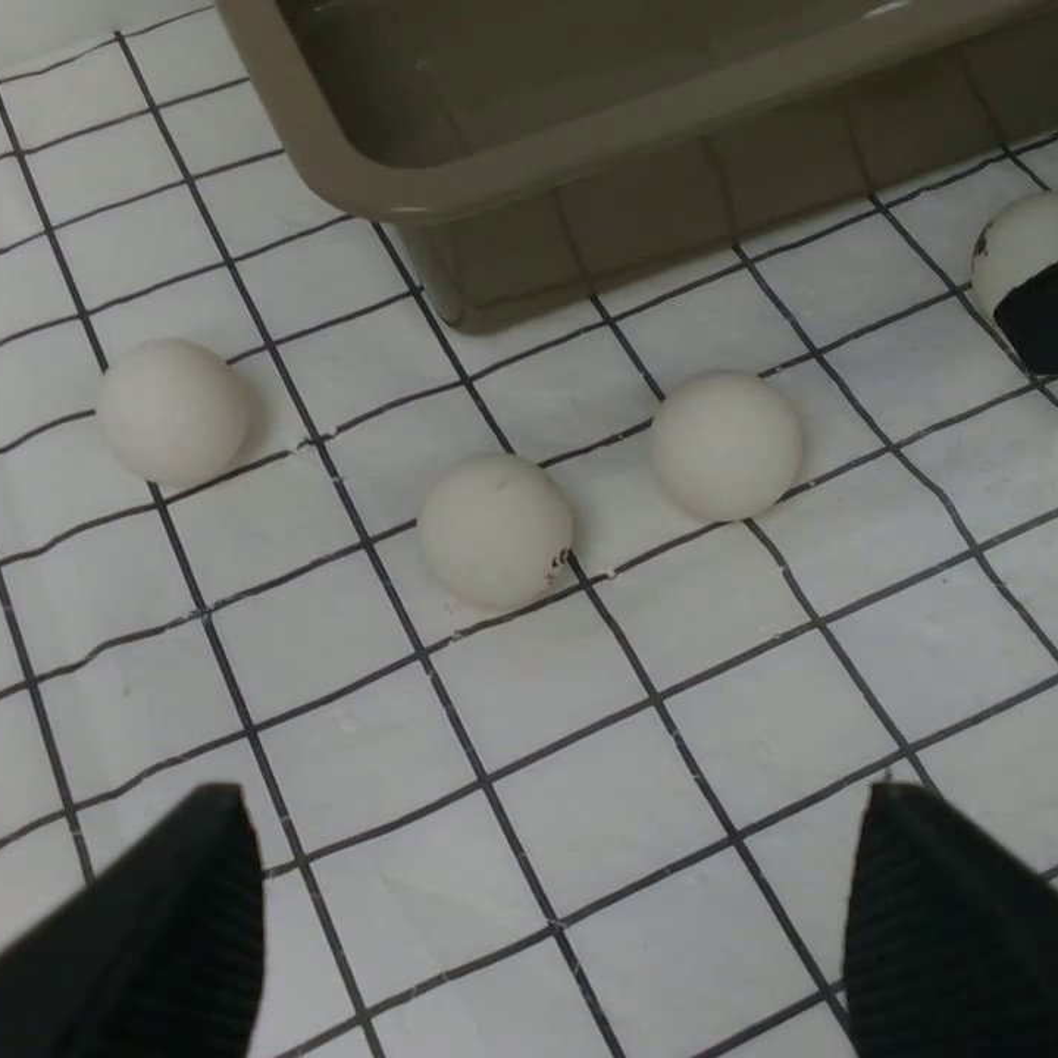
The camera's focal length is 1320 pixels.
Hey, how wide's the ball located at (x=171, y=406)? About 4.1 cm.
